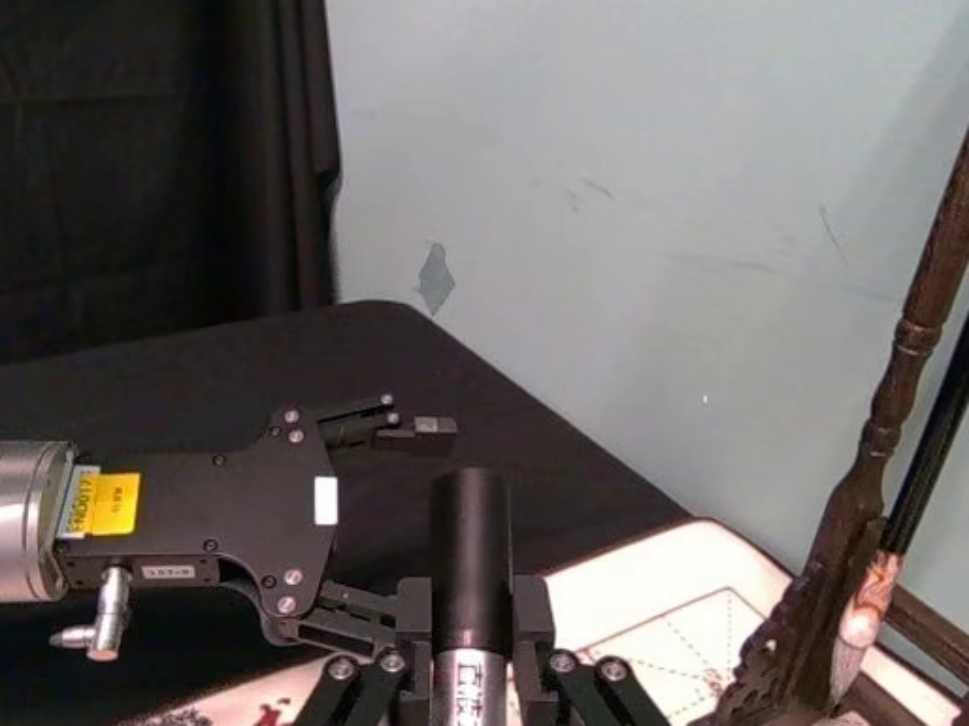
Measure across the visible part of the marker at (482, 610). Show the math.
Actual span ≈ 1.7 cm
Endpoints: (432, 610), (511, 610)
Span in the image = 511 - 432 = 79 px
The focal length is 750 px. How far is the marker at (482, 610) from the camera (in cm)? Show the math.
Depth = focal length × actual span / span in the image = 750 × 1.7 / 79 = 16.1 cm
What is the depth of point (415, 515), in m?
0.47
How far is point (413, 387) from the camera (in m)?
0.63
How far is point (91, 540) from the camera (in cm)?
25.0
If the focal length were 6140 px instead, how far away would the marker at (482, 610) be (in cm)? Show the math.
Depth = focal length × actual span / span in the image = 6140 × 1.7 / 79 = 132.1 cm
